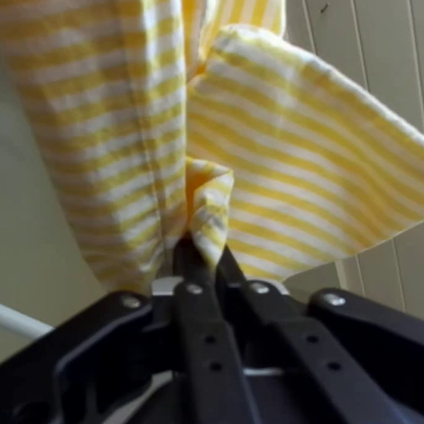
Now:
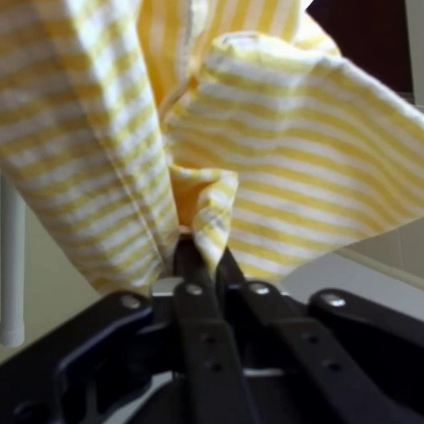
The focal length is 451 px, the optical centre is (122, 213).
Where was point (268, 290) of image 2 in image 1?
on the gripper
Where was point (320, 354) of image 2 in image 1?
on the gripper
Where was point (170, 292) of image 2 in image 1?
on the gripper
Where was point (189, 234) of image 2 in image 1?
moved
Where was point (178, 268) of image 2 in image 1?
on the gripper
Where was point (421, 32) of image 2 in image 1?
hidden
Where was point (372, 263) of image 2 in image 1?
hidden
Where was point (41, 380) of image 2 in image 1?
on the gripper
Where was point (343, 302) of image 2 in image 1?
on the gripper
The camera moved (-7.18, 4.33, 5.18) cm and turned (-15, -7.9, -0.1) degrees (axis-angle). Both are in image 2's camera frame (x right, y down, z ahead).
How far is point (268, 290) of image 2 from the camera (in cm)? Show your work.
In image 1: it moves with the camera, so can't triangulate
Depth ≈ 12.6 cm
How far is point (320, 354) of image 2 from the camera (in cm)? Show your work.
In image 1: it moves with the camera, so can't triangulate
Depth ≈ 9.1 cm
